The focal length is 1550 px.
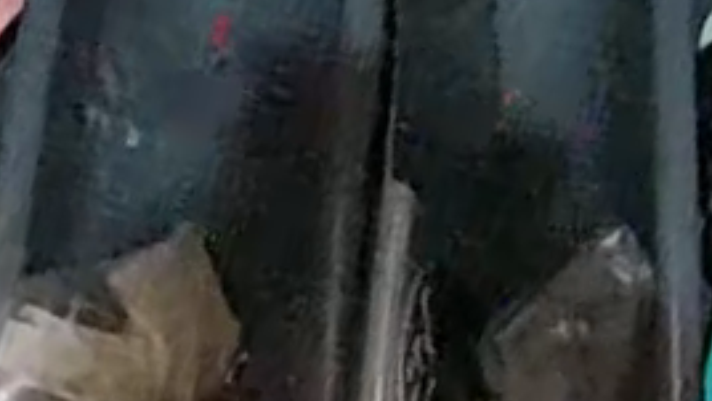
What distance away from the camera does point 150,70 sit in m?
0.647

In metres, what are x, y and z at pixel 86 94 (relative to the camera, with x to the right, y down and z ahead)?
(-0.112, -0.044, 0.644)

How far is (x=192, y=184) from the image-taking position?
65.3 centimetres

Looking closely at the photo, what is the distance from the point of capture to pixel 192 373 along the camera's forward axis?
1.959 feet

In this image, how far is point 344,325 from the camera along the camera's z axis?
1.777ft

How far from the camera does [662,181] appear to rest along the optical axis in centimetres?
57.9

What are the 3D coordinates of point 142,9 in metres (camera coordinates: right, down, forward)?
(-0.089, -0.080, 0.642)

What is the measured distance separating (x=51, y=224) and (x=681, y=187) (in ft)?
0.849

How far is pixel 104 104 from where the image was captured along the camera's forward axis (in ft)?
2.123

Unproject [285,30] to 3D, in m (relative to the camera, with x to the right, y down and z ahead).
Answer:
(-0.029, -0.071, 0.644)

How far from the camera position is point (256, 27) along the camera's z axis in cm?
64.5

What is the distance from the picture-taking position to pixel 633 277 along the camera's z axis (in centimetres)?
55.5

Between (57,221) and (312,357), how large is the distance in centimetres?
15.6

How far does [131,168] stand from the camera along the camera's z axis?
65.1 centimetres
